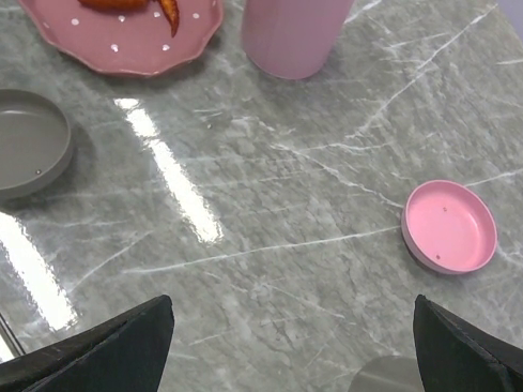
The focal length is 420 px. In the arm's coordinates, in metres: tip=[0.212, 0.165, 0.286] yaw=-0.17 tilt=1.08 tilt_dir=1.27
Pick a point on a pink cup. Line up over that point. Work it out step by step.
Pink cup: at (289, 34)
Where the gripper would land: (233, 325)
Gap right in the picture ≈ 0.036 m
Gap up in the picture ≈ 0.278 m
Picture right, in the arm's axes = (cos(yaw), sin(yaw)) = (cos(-0.17), sin(-0.17)) = (0.986, -0.169)
Picture up, in the arm's axes = (-sin(yaw), cos(yaw)) = (0.169, 0.986)
Move = gap right × picture right + gap up × picture up = 0.036 × (0.986, -0.169) + 0.278 × (0.169, 0.986) = (0.082, 0.268) m
Target = tip + move = (0.212, 0.165) + (0.082, 0.268) = (0.294, 0.433) m
Distance to move = √(0.082² + 0.268²) = 0.280 m
Already lined up (within 0.02 m)? 0.280 ≥ 0.02, so no
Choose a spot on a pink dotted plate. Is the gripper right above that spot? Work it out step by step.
Pink dotted plate: at (132, 43)
Where the gripper would land: (233, 325)
Gap right in the picture ≈ -0.117 m
Gap up in the picture ≈ 0.283 m
Picture right, in the arm's axes = (cos(yaw), sin(yaw)) = (cos(-0.17), sin(-0.17)) = (0.986, -0.169)
Picture up, in the arm's axes = (-sin(yaw), cos(yaw)) = (0.169, 0.986)
Move = gap right × picture right + gap up × picture up = -0.117 × (0.986, -0.169) + 0.283 × (0.169, 0.986) = (-0.068, 0.299) m
Target = tip + move = (0.212, 0.165) + (-0.068, 0.299) = (0.144, 0.464) m
Distance to move = √((-0.068)² + 0.299²) = 0.307 m
Lined up (within 0.02 m)? 0.307 ≥ 0.02, so no
